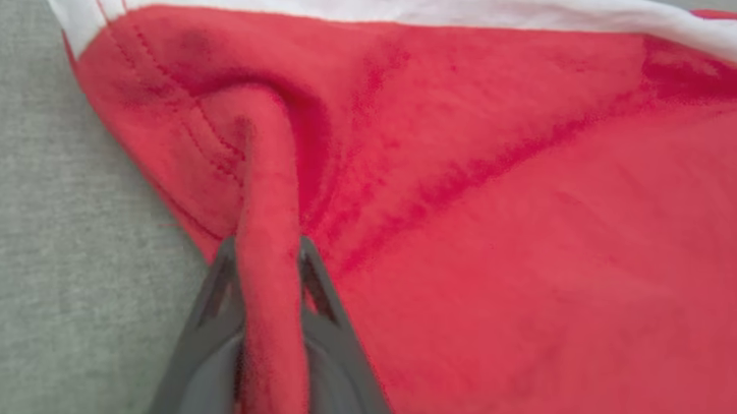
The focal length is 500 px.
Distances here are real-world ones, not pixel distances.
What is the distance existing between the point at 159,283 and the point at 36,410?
0.04m

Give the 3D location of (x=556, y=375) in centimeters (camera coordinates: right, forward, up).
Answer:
(4.5, 13.0, -4.2)

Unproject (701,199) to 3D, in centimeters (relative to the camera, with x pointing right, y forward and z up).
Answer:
(11.2, 18.8, 0.2)

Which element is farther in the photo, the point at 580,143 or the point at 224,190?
the point at 580,143

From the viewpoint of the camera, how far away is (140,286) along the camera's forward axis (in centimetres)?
10.5

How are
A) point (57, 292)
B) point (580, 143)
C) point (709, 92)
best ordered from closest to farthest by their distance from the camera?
1. point (57, 292)
2. point (580, 143)
3. point (709, 92)

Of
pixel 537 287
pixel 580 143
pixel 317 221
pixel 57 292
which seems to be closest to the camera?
pixel 57 292

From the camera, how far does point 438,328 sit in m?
0.12

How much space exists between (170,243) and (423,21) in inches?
3.81

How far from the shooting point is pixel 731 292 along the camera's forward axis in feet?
0.57

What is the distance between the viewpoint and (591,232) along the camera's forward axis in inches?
6.34

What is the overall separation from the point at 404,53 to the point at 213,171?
0.227 ft

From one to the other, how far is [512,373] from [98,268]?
10.0cm

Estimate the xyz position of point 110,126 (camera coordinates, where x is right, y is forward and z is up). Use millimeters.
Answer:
(-61, 110, 19)

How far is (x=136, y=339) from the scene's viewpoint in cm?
9.9

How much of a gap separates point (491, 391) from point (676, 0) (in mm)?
270

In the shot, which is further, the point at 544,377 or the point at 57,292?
the point at 544,377

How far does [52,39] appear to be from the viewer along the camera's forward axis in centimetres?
13.1

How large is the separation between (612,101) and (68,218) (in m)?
0.18

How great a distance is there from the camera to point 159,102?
0.11 meters

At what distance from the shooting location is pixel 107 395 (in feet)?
0.30

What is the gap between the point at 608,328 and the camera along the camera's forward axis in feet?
0.47

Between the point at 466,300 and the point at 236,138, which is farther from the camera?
the point at 466,300
